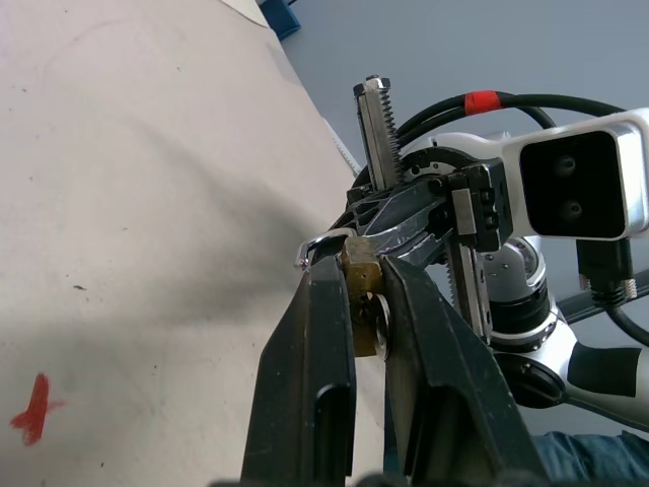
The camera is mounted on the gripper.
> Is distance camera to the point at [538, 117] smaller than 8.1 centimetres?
No.
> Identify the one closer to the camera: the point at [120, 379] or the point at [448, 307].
The point at [448, 307].
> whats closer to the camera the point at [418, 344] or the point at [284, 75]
The point at [418, 344].
